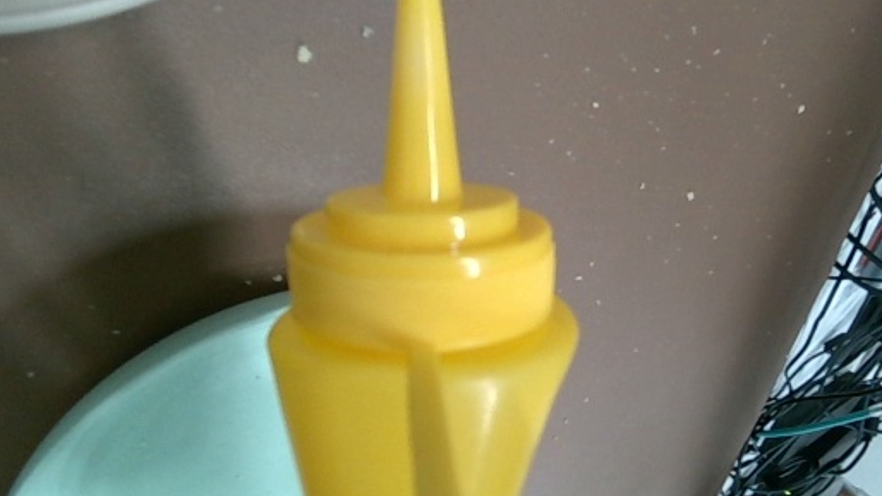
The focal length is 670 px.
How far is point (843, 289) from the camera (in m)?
0.68
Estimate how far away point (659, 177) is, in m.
0.34
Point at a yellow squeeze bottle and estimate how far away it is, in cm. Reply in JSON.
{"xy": [422, 347], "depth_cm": 8.9}
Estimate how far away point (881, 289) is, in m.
0.74
